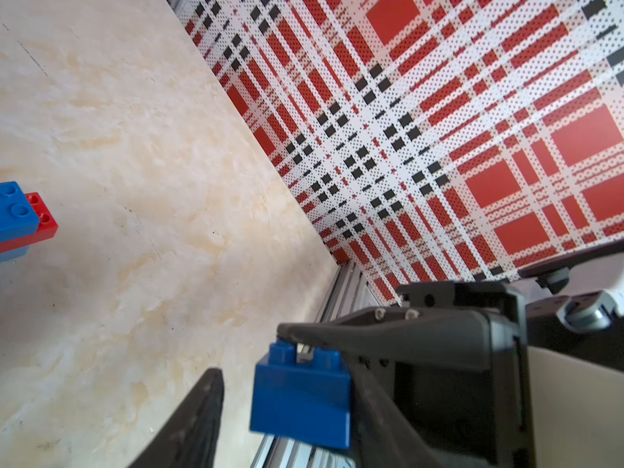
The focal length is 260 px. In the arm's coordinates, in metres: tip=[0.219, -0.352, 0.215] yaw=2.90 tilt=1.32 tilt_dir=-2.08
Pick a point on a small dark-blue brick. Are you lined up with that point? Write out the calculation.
Small dark-blue brick: pixel (300, 399)
Spot straight below the gripper: (97, 437)
Gap right in the picture ≈ 0.003 m
Gap up in the picture ≈ -0.007 m (measured parallel to the ground, though from here the point appears above the landing spot)
Picture right, in the arm's axes = (cos(yaw), sin(yaw)) = (cos(2.90), sin(2.90)) = (-0.971, 0.239)
Picture up, in the arm's axes = (-sin(yaw), cos(yaw)) = (-0.239, -0.971)
Move = gap right × picture right + gap up × picture up = 0.003 × (-0.971, 0.239) + (-0.007) × (-0.239, -0.971) = (-0.001, 0.008) m
Target = tip + move = (0.219, -0.352) + (-0.001, 0.008) = (0.218, -0.344) m
Length of the move = √((-0.001)² + 0.008²) = 0.008 m
Lined up (within 0.02 m)? 0.008 < 0.02, so yes
